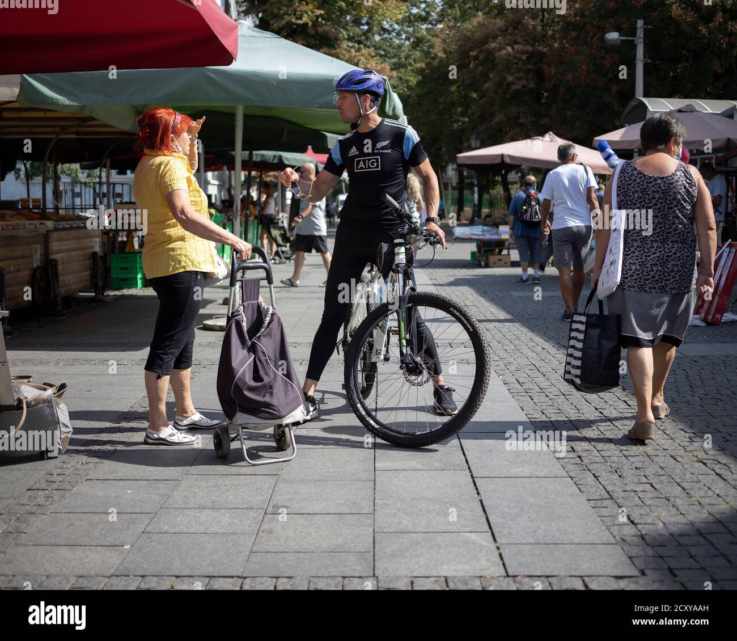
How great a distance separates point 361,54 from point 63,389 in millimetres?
25777

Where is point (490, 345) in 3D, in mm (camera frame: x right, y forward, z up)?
(1181, 8773, -244)

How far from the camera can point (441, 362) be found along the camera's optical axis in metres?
5.71

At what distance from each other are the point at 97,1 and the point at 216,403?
8.84ft

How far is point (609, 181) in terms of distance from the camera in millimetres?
5262

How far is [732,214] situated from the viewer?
1502 centimetres

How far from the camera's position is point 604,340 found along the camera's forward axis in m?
5.23

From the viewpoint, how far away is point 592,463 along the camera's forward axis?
468cm

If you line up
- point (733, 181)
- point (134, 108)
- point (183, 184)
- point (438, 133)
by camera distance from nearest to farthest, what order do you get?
point (183, 184), point (134, 108), point (733, 181), point (438, 133)

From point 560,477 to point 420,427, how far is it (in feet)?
3.52

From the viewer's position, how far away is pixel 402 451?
4.96 m

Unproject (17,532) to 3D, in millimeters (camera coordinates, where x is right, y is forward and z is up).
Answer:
(-1445, 3734, -871)

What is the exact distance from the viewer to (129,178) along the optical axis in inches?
1852

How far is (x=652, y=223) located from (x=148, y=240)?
286cm

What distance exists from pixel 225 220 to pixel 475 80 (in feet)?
66.1

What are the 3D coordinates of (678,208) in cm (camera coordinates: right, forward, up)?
(176, 516, 64)

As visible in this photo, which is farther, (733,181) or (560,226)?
(733,181)

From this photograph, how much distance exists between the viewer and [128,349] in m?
8.48

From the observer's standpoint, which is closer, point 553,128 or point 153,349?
point 153,349

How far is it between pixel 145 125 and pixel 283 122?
25.7 ft

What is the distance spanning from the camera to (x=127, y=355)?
8125 mm

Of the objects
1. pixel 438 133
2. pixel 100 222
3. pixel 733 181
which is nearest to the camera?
pixel 100 222
